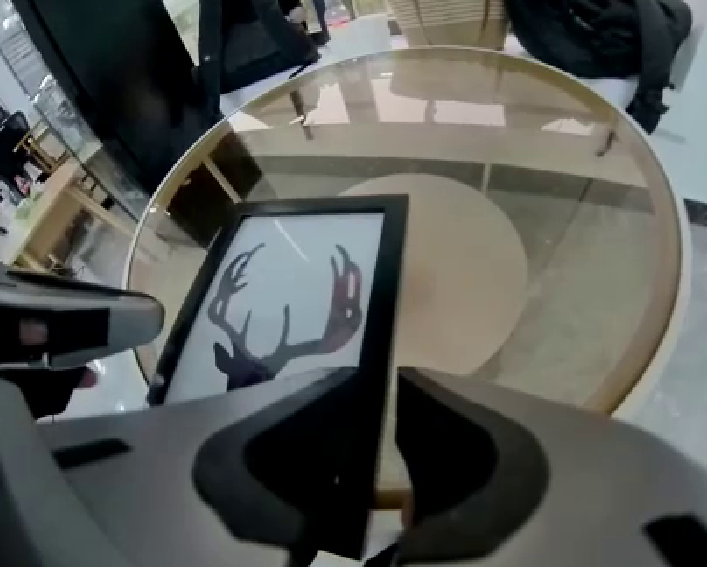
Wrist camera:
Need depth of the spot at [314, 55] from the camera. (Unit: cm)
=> Approximately 57 centimeters.
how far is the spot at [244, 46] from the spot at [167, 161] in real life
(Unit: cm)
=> It comes to 40 centimeters.
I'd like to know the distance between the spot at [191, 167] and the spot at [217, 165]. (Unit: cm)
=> About 5 centimeters apart.
